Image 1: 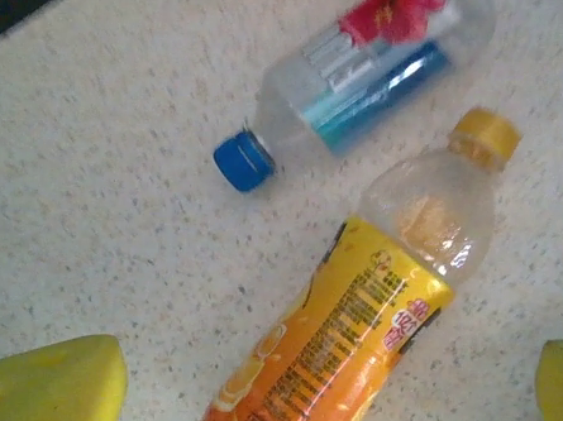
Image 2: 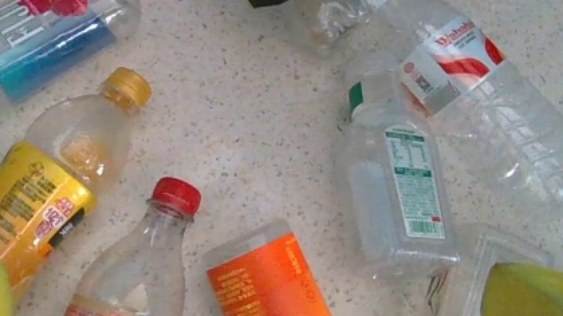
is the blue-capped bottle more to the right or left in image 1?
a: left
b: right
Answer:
b
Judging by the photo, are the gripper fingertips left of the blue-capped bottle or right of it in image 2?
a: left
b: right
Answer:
b
